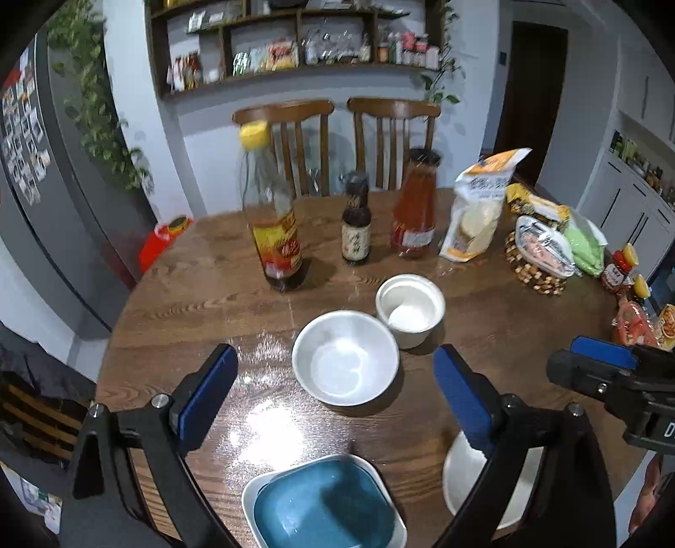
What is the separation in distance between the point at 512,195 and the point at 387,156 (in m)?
0.769

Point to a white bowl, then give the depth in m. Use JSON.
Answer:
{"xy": [345, 358], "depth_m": 0.316}

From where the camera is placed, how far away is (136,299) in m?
0.389

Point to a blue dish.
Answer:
(324,506)

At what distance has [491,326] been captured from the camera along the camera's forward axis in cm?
34.4

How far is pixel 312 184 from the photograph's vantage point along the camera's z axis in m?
1.315

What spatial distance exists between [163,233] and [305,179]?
76.2cm

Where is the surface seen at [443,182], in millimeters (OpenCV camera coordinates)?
(679, -609, 1514)

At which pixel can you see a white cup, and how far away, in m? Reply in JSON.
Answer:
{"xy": [411, 310], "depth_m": 0.338}

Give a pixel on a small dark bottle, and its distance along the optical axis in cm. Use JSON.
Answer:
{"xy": [355, 220], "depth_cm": 36.8}

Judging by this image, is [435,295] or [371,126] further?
[371,126]

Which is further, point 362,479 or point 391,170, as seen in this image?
point 391,170

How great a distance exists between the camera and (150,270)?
1.446ft

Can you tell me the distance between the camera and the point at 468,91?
1.054 metres

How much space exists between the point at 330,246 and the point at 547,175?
3044 mm

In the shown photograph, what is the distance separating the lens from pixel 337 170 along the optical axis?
136.8 cm

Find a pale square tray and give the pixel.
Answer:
[249,498]

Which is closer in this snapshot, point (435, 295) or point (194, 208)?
point (435, 295)

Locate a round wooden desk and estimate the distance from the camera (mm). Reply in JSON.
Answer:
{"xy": [190, 304], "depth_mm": 383}

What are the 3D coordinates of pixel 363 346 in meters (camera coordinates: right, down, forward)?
(0.031, 0.089, 0.317)

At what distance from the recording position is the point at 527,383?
10.79 inches

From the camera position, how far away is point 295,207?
22.01 inches

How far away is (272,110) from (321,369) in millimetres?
1047
